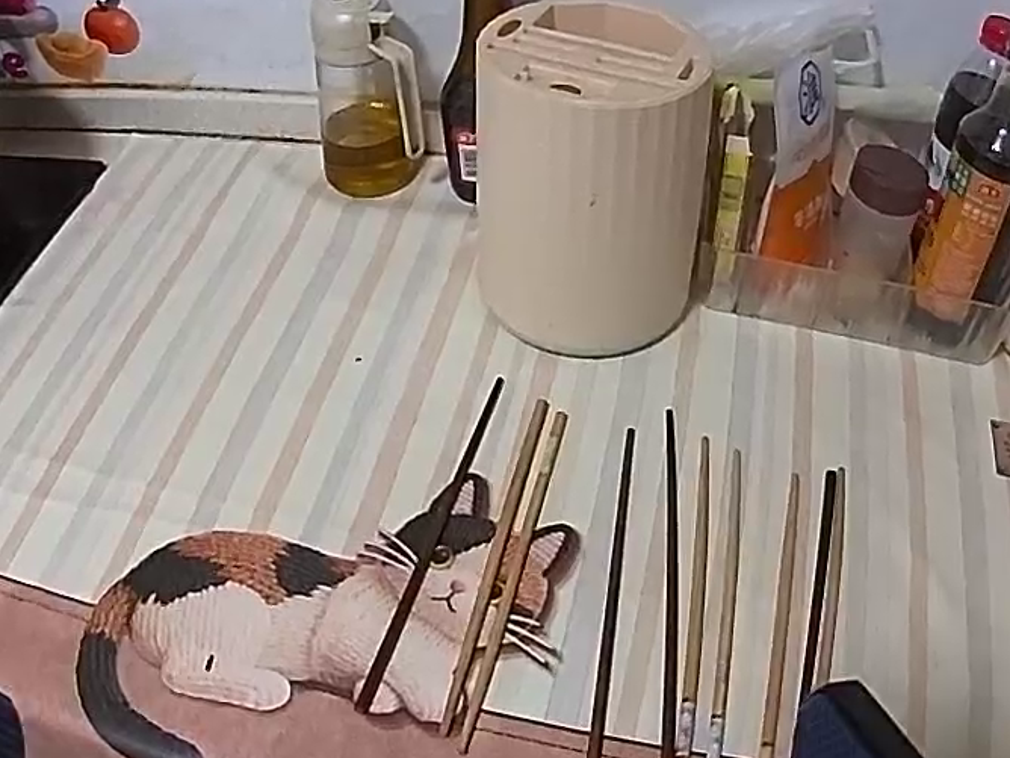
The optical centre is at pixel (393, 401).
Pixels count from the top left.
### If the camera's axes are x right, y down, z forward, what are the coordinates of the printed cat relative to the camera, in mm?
(-58, 115, 543)

